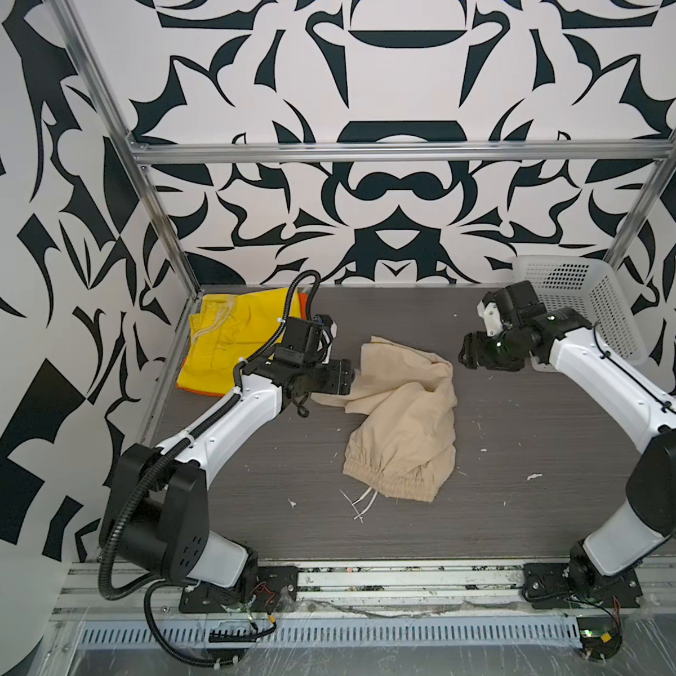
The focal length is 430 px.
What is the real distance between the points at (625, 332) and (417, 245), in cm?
56.6
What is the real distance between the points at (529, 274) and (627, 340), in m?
0.307
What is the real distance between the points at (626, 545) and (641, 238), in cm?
83.1
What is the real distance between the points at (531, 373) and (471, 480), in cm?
32.3
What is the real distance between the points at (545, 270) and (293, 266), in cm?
71.4
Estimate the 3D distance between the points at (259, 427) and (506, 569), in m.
0.541
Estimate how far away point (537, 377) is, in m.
1.050
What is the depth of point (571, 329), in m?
0.602
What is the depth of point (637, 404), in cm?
49.7
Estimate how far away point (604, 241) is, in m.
1.177
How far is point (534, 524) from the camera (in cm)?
82.9
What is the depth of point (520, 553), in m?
0.798
